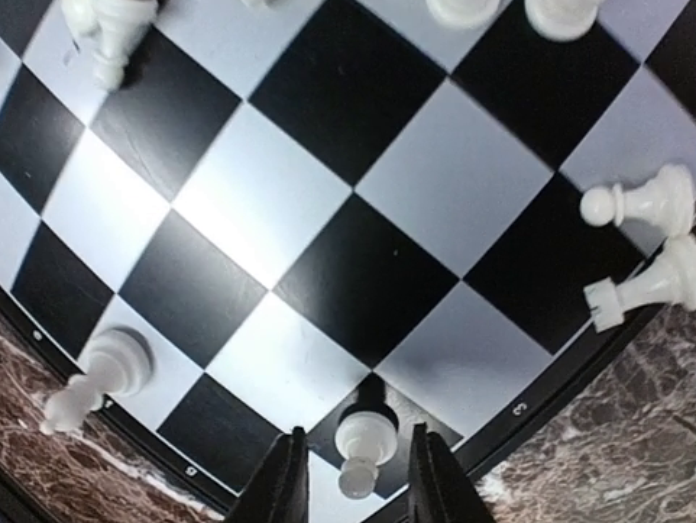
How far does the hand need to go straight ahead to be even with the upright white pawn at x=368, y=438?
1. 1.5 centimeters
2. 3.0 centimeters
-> 1
